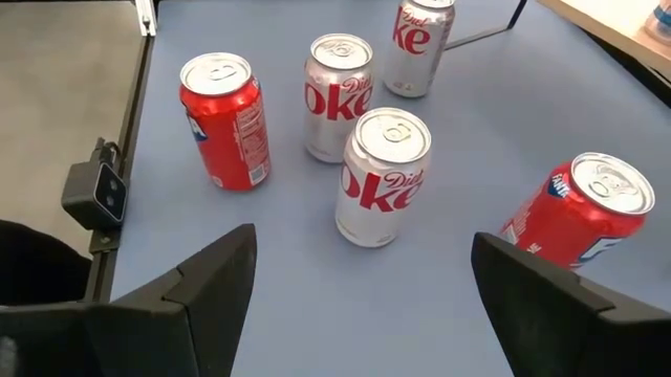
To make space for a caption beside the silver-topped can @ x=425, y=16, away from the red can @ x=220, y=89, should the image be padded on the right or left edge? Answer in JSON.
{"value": "right"}

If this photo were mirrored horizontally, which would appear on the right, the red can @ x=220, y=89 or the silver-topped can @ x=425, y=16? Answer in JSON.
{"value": "the red can"}

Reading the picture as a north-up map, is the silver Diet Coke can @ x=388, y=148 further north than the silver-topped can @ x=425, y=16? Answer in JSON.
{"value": "no"}

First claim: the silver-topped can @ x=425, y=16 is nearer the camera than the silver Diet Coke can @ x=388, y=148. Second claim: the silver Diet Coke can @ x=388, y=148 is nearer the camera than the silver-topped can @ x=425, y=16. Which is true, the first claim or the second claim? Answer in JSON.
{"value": "the second claim"}

